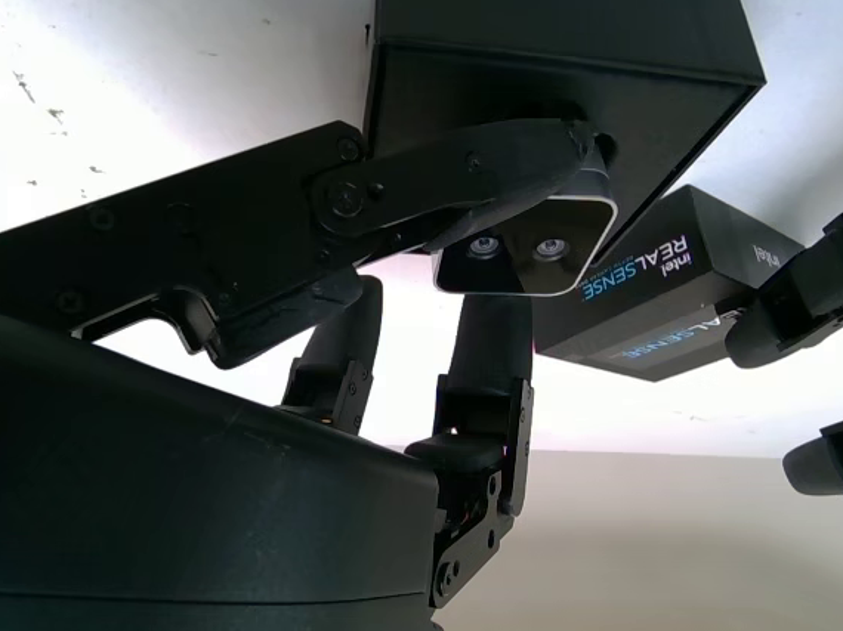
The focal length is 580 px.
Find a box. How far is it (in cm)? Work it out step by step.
Position in the image: (649, 315)
Endpoints: (584, 364), (761, 223)
Size in the image = √((761 − 584)² + (364 − 223)²) = 226 px
True size ≈ 9.5 cm
Depth = focal length × true size / size in the image = 580 × 9.5 / 226 = 24.4 cm
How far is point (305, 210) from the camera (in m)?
0.086
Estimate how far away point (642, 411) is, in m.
0.536
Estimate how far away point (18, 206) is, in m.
0.238
